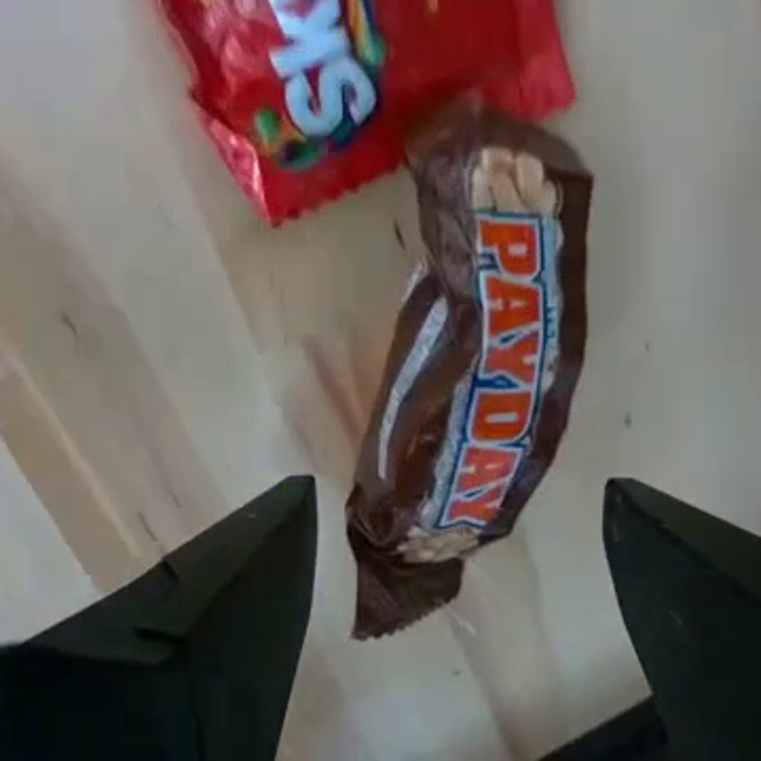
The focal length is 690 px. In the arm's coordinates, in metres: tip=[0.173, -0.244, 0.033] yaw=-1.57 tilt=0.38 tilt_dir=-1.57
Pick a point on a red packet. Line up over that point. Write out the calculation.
Red packet: pixel (322, 72)
Going straight down, the gripper lands at: (442, 483)
Gap right in the image ~ -0.014 m
Gap up in the image ~ 0.065 m
Image right, in the arm's axes = (cos(yaw), sin(yaw)) = (cos(-1.57), sin(-1.57)) = (0.001, -1.000)
Image up, in the arm's axes = (-sin(yaw), cos(yaw)) = (1.000, 0.001)
Move = gap right * image right + gap up * image up = -0.014 * (0.001, -1.000) + 0.065 * (1.000, 0.001) = (0.065, 0.014) m
Goal = tip + move = (0.173, -0.244) + (0.065, 0.014) = (0.238, -0.230) m
Length of the move = sqrt(0.065**2 + 0.014**2) = 0.066 m
Lined up to begin with (within 0.02 m)? 0.066 >= 0.02, so no
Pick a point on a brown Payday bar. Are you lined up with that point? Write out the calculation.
Brown Payday bar: pixel (468, 421)
Going straight down, the gripper lands at: (442, 483)
Gap right in the image ~ 0.004 m
Gap up in the image ~ 0.011 m
Image right, in the arm's axes = (cos(yaw), sin(yaw)) = (cos(-1.57), sin(-1.57)) = (0.001, -1.000)
Image up, in the arm's axes = (-sin(yaw), cos(yaw)) = (1.000, 0.001)
Move = gap right * image right + gap up * image up = 0.004 * (0.001, -1.000) + 0.011 * (1.000, 0.001) = (0.011, -0.004) m
Goal = tip + move = (0.173, -0.244) + (0.011, -0.004) = (0.184, -0.248) m
Length of the move = sqrt(0.011**2 + (-0.004)**2) = 0.012 m
Lined up (within 0.02 m)? 0.012 < 0.02, so yes
